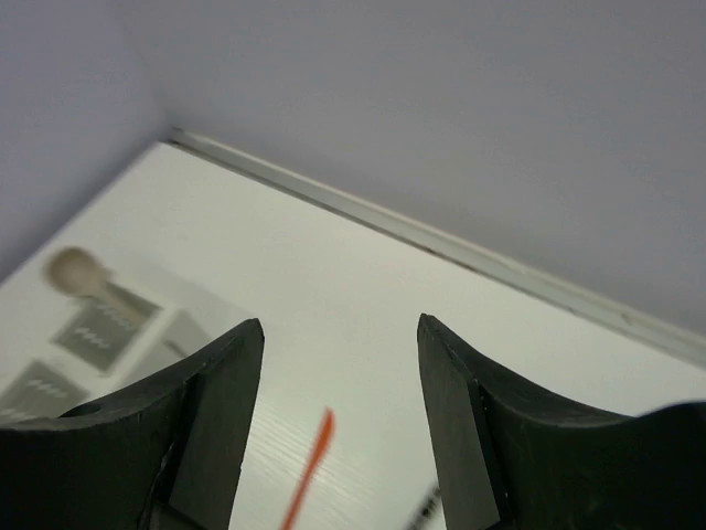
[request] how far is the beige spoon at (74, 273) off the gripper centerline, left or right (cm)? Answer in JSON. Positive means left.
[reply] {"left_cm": 25.9}
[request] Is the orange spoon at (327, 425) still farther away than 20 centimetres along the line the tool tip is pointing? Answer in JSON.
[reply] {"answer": false}
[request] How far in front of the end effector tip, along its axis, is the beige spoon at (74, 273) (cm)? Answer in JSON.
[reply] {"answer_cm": 17.8}
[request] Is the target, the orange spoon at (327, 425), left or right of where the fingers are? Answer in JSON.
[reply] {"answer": "left"}
